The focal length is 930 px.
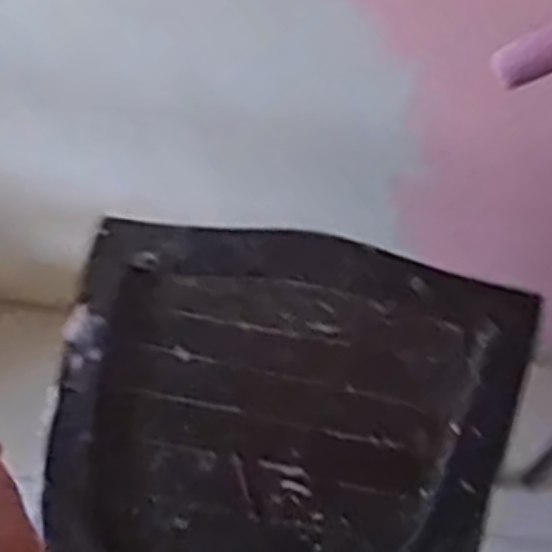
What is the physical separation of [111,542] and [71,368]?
0.536 ft

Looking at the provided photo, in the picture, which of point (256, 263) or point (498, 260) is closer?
point (256, 263)

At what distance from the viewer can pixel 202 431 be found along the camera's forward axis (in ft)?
2.843

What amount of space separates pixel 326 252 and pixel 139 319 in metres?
0.187

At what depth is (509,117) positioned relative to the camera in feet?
3.197

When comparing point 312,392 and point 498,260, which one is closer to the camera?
point 312,392

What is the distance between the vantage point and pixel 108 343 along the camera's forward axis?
90.5 cm

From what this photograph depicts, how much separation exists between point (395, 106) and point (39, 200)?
2.036ft

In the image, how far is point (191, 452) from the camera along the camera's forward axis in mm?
859

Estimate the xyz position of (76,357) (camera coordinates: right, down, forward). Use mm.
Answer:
(-182, 73, 906)

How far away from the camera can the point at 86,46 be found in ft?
3.477

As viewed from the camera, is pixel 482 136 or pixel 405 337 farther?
pixel 482 136

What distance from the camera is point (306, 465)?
83.8cm

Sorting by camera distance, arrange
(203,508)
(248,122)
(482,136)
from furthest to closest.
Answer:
(248,122)
(482,136)
(203,508)

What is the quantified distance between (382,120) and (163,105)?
27.1 centimetres

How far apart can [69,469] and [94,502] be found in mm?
39

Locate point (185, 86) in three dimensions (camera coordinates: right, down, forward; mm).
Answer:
(-106, -224, 1098)

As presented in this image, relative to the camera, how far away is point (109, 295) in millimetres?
920

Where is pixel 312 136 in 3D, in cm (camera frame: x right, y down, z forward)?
(4.6, -17.3, 113.6)

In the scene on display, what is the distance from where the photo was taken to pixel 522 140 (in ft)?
3.293

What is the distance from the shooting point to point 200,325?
905mm

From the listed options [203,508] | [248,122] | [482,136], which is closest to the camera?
[203,508]

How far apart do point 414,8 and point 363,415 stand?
0.399 m
